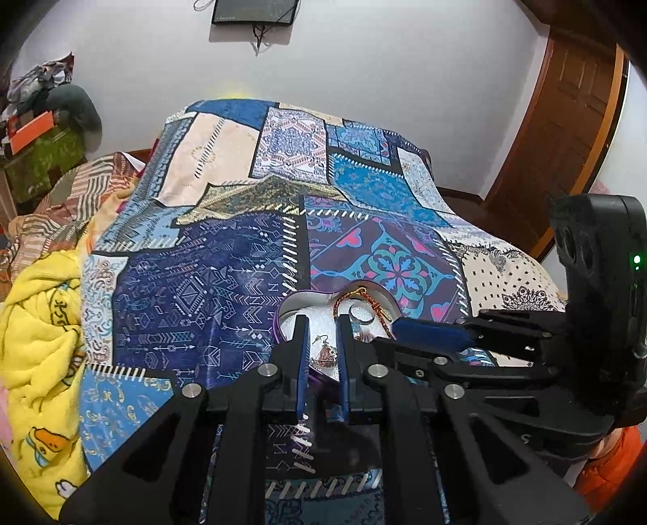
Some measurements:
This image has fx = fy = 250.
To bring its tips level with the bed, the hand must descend 59 mm.
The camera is 176 mm above the bed.
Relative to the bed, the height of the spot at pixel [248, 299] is 0 mm.
